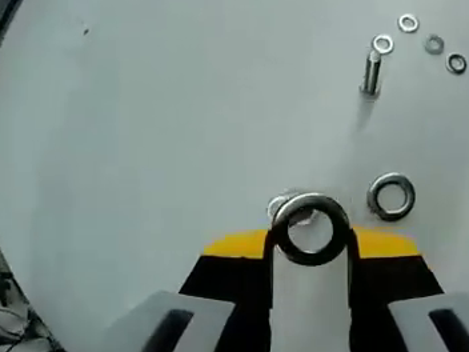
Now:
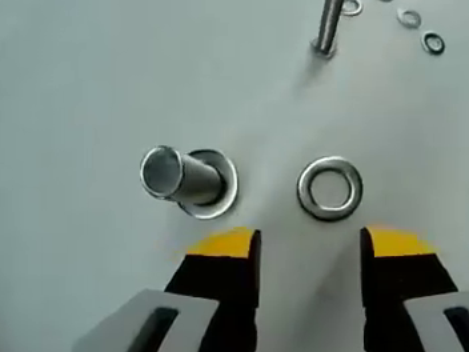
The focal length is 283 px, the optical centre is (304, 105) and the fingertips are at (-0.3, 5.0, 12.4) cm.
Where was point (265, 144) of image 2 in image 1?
[339, 172]
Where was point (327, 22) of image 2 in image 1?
[370, 71]
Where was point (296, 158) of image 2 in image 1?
[364, 177]
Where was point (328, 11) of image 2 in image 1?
[371, 64]
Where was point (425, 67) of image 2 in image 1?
[452, 87]
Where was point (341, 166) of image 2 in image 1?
[397, 180]
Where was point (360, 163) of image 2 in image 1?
[411, 174]
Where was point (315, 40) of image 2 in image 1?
[362, 85]
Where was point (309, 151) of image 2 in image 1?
[373, 170]
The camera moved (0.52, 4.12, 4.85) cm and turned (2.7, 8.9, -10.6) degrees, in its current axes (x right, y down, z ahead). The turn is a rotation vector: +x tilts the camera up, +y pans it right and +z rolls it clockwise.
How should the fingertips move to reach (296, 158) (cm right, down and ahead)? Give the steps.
In image 1: (364, 177)
Lens distortion: too large to triangulate
Depth by eye ≈ 15.8 cm
Right of the camera = (x - centre x) × depth / focal length = (296 - 304) × 15.8 / 283 = -0.4 cm
Down from the camera = (y - centre y) × depth / focal length = (158 - 105) × 15.8 / 283 = 3.0 cm
Offset = (right, down, depth) - fingertips = (-0.4, 3.0, 15.8) - (-0.3, 5.0, 12.4) = (-0.1, -2.0, 3.4) cm
Is that point where the fingertips would close? no
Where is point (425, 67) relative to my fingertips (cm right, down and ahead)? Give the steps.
In image 1: (452, 87)
Lens distortion: large, but it has little effect on this depth
Without the rotation = (452, 87) rotated by (-2.7, -8.9, 10.6) degrees = (400, 123)
Parallax in y = 123 - 67 = 56 px
Pixels from centre = 123 - 105 = 18 px
Depth = (focal length × move down - pixels from centre × move ahead) / parallax = (283 × 4.12 - 18 × 4.85) / 56 = (1165.96 - 87.3) / 56 = 1078.66 / 56 = 19.3 cm
Right of the camera ≈ 8.9 cm
Down from the camera ≈ -2.8 cm
Offset = (right, down, depth) - fingertips = (8.9, -2.8, 19.3) - (-0.3, 5.0, 12.4) = (9.2, -7.8, 6.9) cm
Is that point where the fingertips would close? no
